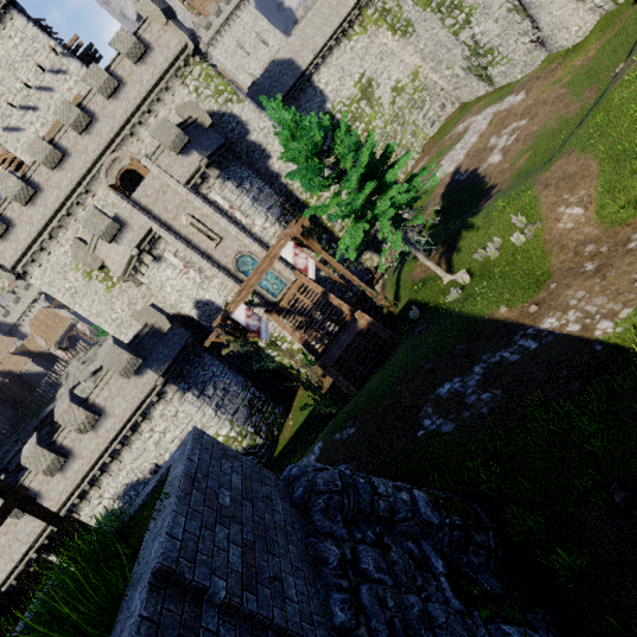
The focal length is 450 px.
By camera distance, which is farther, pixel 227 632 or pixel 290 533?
pixel 290 533

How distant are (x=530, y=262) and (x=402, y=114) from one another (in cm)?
3109

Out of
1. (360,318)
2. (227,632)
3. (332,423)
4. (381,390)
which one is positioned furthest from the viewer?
(360,318)

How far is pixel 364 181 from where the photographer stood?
19.8m

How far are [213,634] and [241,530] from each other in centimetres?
159

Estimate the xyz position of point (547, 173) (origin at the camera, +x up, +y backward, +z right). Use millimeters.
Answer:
(6259, -18803, 9906)

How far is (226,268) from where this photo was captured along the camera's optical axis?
101 ft

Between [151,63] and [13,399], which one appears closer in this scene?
[151,63]

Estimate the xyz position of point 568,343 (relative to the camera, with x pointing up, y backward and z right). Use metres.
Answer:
(-0.70, -12.07, 6.98)

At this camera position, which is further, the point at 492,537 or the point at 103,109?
the point at 103,109

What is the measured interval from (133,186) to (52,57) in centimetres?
1374

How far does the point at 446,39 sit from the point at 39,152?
32205 millimetres

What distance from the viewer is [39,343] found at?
226ft

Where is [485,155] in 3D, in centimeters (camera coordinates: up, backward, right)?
(1079, -2907, 1113)

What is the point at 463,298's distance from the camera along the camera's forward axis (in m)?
17.7

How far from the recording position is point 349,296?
96.4 ft

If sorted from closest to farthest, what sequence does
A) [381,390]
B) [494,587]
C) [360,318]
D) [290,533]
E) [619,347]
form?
[290,533] < [494,587] < [619,347] < [381,390] < [360,318]

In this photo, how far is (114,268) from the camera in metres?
30.9

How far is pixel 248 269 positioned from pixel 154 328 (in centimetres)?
734

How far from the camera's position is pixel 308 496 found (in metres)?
7.39

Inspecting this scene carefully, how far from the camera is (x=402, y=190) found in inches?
716

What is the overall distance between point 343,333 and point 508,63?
27332 millimetres

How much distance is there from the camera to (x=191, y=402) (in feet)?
90.5
